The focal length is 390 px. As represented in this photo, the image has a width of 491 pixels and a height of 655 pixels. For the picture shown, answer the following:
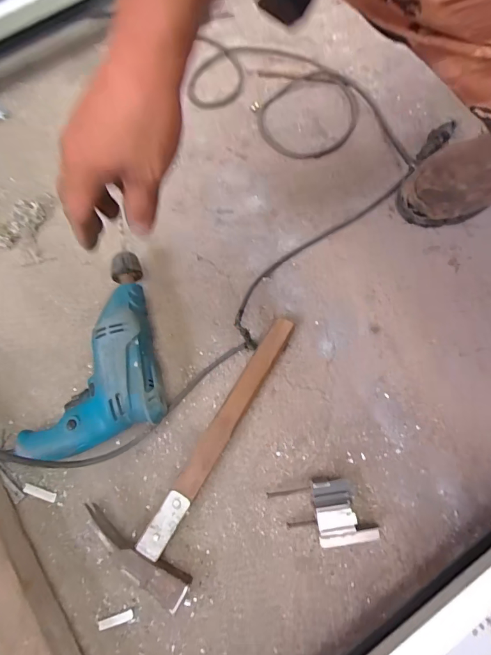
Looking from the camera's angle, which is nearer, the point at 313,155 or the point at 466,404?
the point at 466,404

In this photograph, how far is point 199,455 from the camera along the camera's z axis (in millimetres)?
421

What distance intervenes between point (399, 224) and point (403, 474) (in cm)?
32.8

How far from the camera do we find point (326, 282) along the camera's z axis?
51.8cm

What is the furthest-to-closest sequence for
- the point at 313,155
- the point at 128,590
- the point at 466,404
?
the point at 313,155
the point at 466,404
the point at 128,590

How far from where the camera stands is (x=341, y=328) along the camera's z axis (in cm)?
49.7

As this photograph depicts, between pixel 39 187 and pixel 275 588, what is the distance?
1.956ft

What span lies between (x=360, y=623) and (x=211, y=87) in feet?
2.396

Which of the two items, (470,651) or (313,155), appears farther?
(313,155)

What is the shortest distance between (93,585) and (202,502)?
13.3 cm

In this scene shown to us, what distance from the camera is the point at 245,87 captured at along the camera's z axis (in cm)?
62.7

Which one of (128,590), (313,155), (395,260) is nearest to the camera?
(128,590)

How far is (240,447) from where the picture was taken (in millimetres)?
451

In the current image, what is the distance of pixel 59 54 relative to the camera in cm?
64.3

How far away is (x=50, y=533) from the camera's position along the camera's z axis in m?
0.419

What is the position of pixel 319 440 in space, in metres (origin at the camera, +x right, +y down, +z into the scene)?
(0.086, 0.130, 0.453)

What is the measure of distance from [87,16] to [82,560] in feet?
2.537

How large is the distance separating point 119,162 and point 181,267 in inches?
10.95

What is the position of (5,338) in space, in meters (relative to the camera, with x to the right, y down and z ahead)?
(-0.300, 0.014, 0.494)

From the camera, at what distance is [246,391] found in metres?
0.457

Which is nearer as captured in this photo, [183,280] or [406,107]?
[183,280]

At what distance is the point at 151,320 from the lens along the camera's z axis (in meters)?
0.504

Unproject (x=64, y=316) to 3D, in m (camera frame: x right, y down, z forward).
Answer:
(-0.232, -0.014, 0.506)
